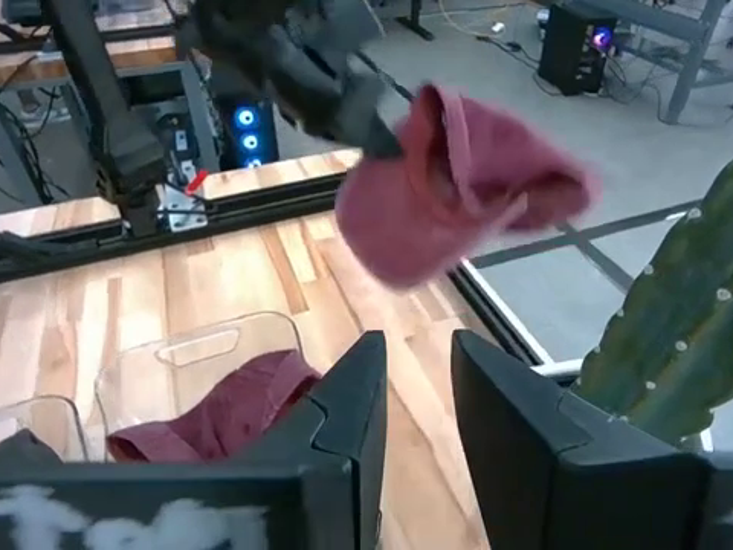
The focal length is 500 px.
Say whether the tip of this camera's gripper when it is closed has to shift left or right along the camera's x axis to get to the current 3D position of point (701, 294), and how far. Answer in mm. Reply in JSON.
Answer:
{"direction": "right", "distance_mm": 129}

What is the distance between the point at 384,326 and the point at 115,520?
1.834ft

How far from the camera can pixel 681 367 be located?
22.3 centimetres

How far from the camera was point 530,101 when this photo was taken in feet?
11.054

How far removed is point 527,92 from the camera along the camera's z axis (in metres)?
3.520

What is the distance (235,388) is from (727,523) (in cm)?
42.8

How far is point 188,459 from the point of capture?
0.391m

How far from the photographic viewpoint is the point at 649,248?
6.891 ft

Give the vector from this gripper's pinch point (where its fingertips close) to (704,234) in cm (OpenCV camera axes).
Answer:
(12.7, -3.5, 9.1)

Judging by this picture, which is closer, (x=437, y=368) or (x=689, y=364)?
(x=689, y=364)

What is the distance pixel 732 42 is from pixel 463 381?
186.64 inches

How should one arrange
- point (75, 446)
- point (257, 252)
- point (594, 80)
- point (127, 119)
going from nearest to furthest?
point (75, 446) < point (127, 119) < point (257, 252) < point (594, 80)

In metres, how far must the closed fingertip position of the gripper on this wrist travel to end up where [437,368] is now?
0.446

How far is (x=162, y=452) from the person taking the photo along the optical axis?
376 millimetres

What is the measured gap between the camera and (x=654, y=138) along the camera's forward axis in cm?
290.0

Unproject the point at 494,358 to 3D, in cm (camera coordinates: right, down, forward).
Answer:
(2.3, 1.5, 9.0)

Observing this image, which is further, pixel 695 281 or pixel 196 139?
pixel 196 139

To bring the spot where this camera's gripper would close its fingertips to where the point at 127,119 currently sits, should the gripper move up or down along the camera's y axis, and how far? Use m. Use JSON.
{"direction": "up", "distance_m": 0.208}

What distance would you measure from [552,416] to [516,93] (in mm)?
3819

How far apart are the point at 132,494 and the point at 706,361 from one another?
0.251m

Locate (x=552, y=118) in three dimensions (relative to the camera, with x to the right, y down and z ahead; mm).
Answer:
(1196, -1009, 3158)

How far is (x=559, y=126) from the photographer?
3.073m

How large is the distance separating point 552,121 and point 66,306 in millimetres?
3102

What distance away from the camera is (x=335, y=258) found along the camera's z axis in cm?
69.2

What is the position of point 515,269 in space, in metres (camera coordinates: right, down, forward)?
(0.608, -0.022, 2.014)

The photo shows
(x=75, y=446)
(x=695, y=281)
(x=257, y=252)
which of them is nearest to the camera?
(x=695, y=281)

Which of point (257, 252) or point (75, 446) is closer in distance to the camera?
point (75, 446)
